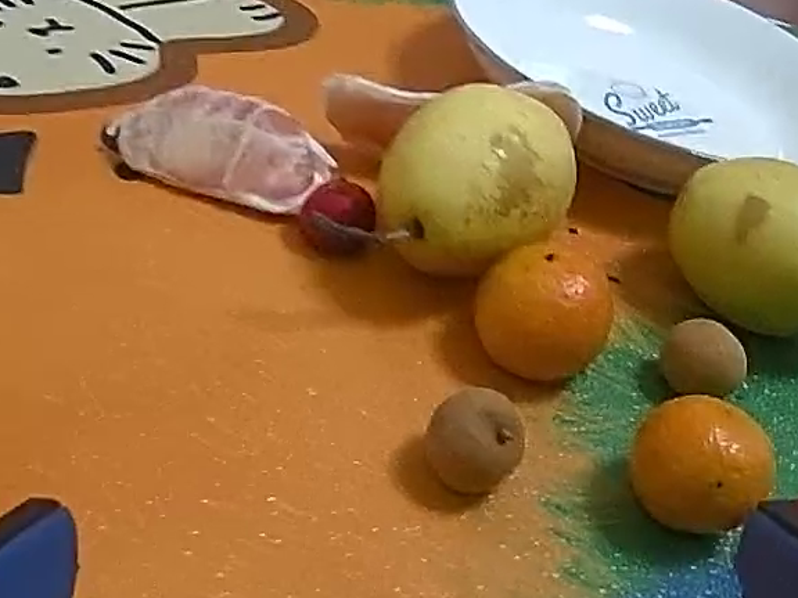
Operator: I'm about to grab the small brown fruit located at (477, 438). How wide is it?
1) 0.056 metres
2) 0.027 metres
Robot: 2
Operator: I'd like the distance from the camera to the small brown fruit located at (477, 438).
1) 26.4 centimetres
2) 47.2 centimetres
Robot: 1
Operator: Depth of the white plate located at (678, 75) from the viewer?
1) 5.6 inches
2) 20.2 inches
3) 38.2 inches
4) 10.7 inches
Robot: 2
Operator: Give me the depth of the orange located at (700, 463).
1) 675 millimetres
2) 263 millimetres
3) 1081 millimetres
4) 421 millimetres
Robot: 2
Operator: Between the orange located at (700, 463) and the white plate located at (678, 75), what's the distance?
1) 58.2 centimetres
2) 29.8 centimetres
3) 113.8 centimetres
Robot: 2
